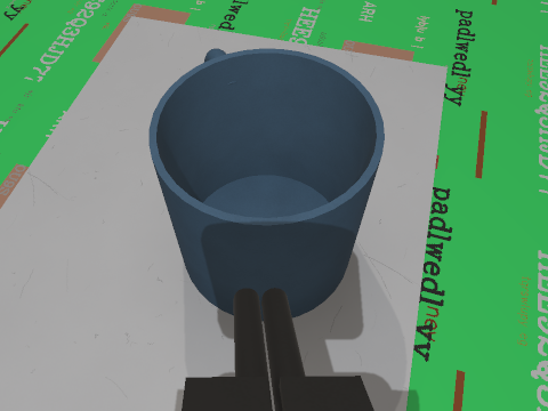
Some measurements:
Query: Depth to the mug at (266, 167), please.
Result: Roughly 28.3 centimeters.
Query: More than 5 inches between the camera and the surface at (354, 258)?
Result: Yes.
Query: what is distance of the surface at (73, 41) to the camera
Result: Roughly 36.4 centimeters.
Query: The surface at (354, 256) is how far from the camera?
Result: Roughly 26.5 centimeters.
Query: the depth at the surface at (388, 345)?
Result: Roughly 23.9 centimeters.
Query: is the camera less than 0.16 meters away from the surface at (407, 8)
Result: No.
